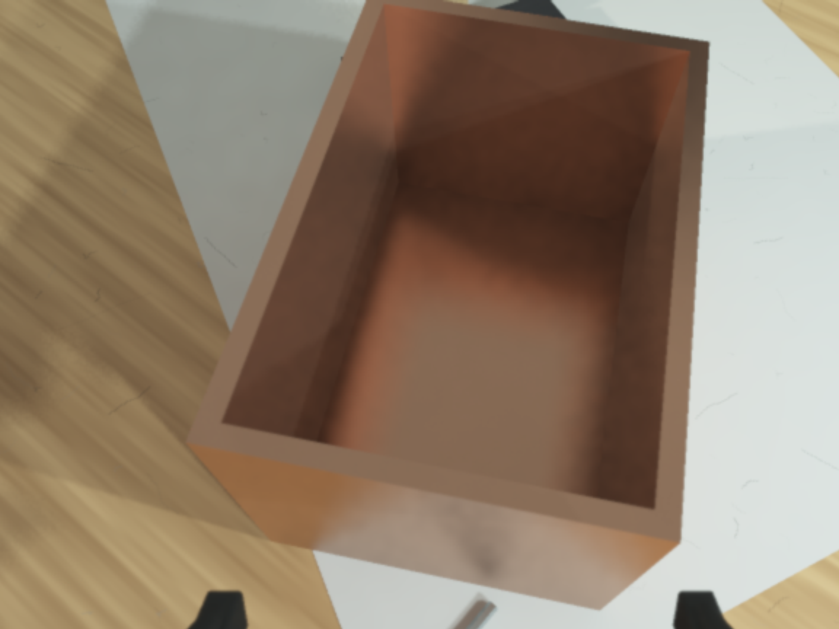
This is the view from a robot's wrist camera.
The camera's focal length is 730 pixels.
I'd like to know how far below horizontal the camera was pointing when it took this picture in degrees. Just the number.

59

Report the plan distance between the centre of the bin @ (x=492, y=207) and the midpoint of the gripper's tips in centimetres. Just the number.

10.9

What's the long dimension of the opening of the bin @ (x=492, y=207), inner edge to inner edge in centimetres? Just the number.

15.4

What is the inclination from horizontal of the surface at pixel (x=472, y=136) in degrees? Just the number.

90

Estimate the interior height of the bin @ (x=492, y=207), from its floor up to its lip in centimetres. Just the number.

8.8

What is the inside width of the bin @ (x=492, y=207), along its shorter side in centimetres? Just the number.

10.2

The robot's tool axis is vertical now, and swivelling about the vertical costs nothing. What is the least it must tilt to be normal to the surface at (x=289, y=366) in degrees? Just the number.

90

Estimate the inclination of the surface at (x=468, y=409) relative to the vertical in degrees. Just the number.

90

